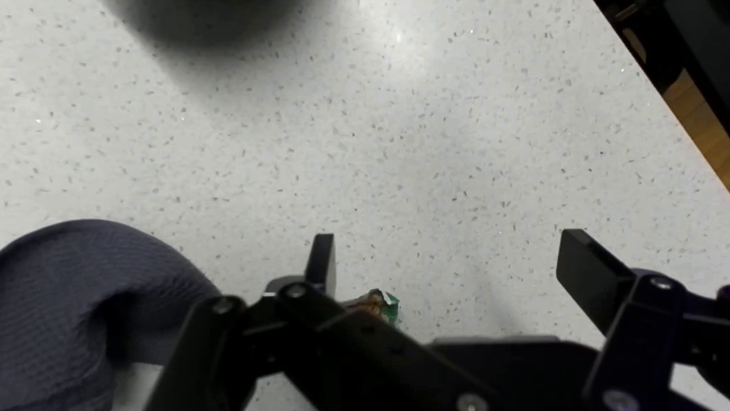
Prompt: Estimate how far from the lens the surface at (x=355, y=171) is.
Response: 0.241 metres

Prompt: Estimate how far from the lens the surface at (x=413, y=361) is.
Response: 0.083 metres

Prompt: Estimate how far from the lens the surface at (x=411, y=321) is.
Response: 0.252 metres

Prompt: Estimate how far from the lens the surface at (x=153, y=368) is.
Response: 0.242 metres

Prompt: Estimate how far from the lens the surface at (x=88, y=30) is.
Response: 0.223 metres

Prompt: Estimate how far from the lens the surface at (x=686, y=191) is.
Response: 0.260 metres

